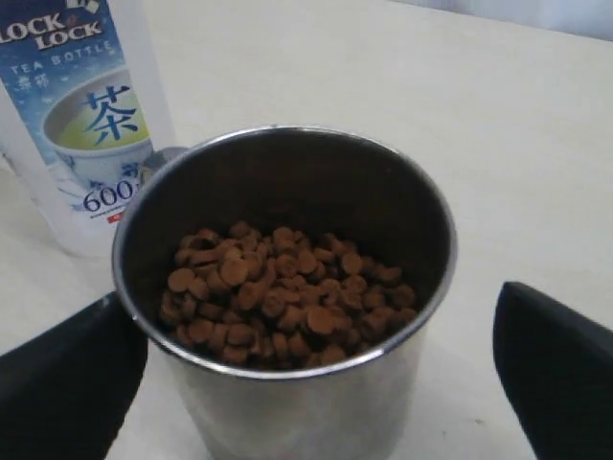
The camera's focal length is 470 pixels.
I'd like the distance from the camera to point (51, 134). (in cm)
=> 16.8 cm
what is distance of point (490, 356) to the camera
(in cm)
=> 17.3 cm
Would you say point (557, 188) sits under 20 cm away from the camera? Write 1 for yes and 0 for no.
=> 0
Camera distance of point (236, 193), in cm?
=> 14.6 cm
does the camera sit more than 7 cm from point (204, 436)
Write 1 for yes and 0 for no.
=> 1
